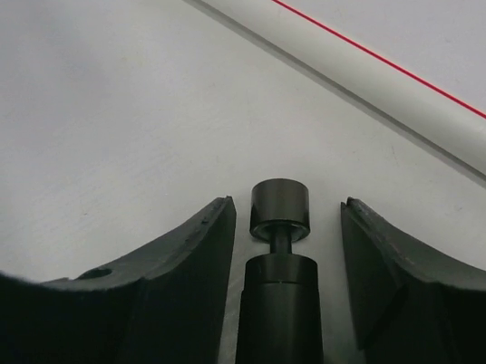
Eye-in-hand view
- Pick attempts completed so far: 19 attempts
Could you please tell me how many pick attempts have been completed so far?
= So far, 19 attempts have been completed.
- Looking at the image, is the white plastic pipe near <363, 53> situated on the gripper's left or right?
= right
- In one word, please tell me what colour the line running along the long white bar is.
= Red.
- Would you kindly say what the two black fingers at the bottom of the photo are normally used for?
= They are normally used for gripping and holding objects.
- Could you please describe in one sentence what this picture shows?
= A dark cylindrical object with a narrow neck and a wider round end sits between two black gripper fingers, above a pale surface with a long white bar that has a red line along it.
